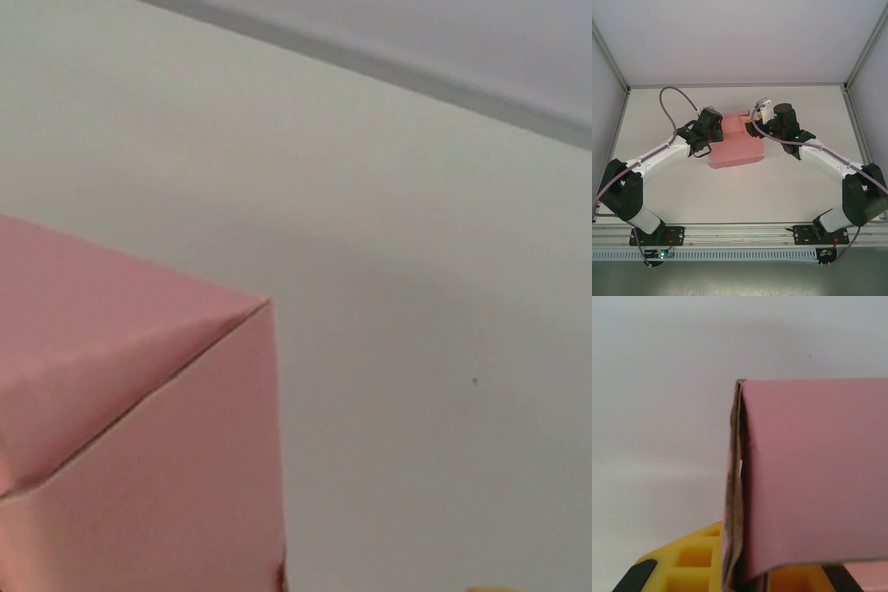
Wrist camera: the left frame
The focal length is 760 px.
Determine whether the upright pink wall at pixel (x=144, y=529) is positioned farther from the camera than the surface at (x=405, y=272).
No.
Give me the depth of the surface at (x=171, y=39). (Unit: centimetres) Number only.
52.7
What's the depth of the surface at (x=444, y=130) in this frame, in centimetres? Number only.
45.0
